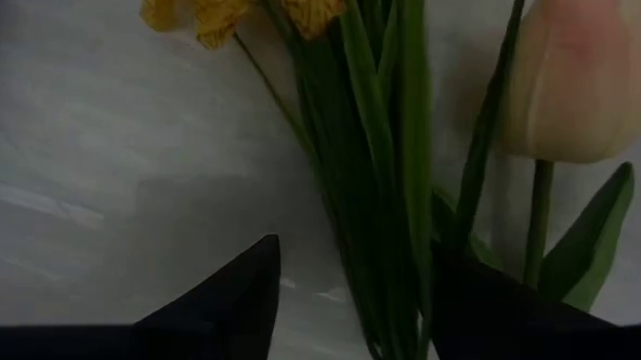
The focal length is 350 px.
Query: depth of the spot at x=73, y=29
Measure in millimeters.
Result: ~104 mm
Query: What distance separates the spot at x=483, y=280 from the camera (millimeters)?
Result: ~71 mm
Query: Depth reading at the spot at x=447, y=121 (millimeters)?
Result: ~114 mm
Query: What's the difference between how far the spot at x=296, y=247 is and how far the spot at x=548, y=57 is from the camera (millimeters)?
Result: ~28 mm
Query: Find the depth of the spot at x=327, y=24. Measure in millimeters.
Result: ~92 mm
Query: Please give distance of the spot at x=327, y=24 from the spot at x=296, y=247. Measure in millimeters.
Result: ~69 mm
